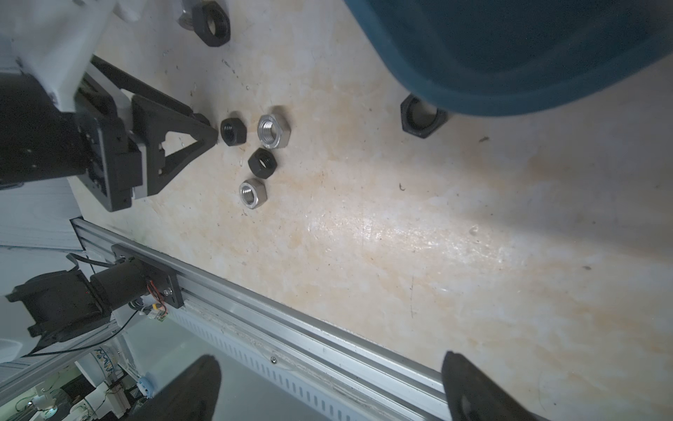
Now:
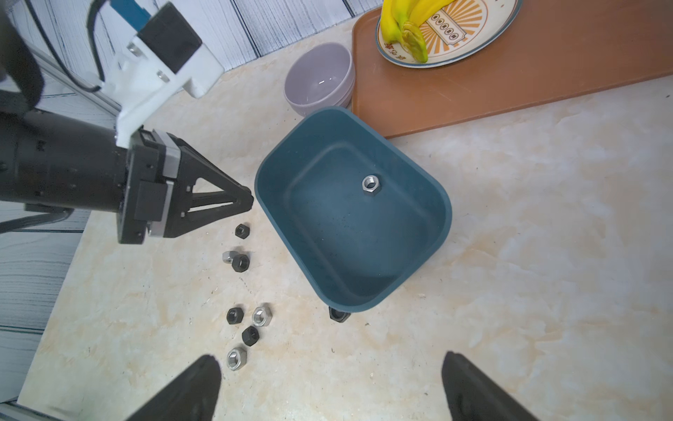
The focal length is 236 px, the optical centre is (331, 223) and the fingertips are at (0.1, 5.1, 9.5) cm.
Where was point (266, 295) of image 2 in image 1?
[275, 92]
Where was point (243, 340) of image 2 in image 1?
[253, 171]
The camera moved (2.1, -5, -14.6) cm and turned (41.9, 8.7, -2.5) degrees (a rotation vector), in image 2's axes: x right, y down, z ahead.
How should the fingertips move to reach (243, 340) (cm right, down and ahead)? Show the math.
In image 1: (253, 171)
Lens distortion: small
Without the rotation = (253, 171) rotated by (-41.9, -8.7, 2.5) degrees = (195, 354)
Shift in x = 195 - 243 = -48 px
Pixels from centre = 195 - 331 = -136 px
Depth = (focal length × move right - pixels from centre × move ahead) / shift = (236 × 2.1 - (-136) × (-14.6)) / (-48) = (495.6 - 1985.6) / (-48) = -1490 / (-48) = 31.0 cm
Right of the camera ≈ -11.6 cm
Down from the camera ≈ 14.2 cm
Offset = (right, down, depth) - fingertips = (-11.6, 14.2, 31.0) - (0.1, 5.1, 9.5) = (-11.7, 9.1, 21.5) cm
Is that point where the fingertips would close? no
